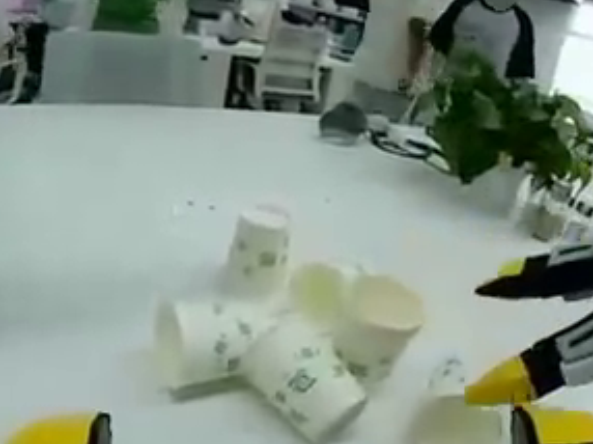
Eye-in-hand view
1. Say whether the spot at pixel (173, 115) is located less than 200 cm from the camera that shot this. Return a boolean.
true
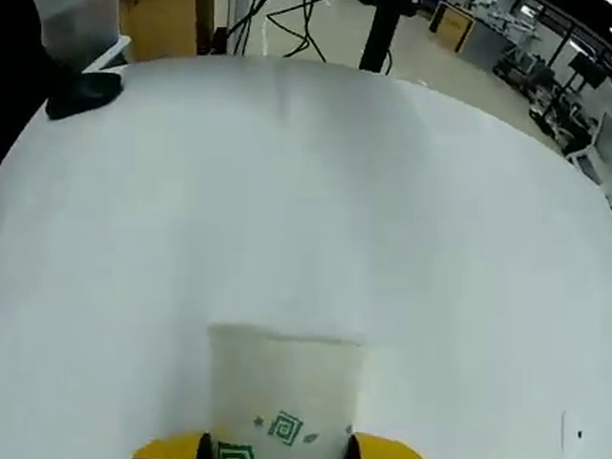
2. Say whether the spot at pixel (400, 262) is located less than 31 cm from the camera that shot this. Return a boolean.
true
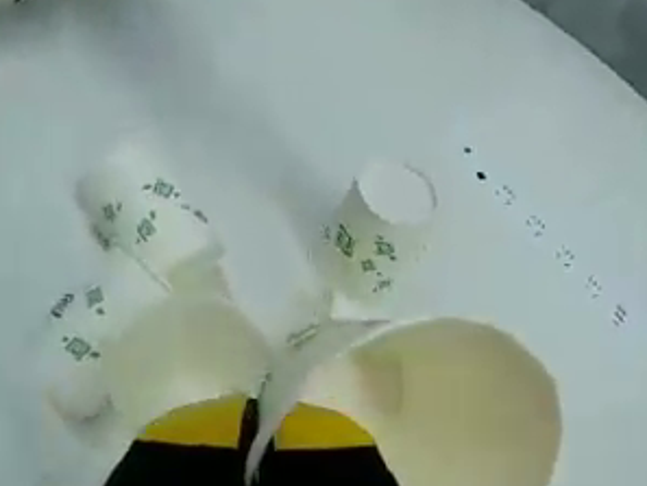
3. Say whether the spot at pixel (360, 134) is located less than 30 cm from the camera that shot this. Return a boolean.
false
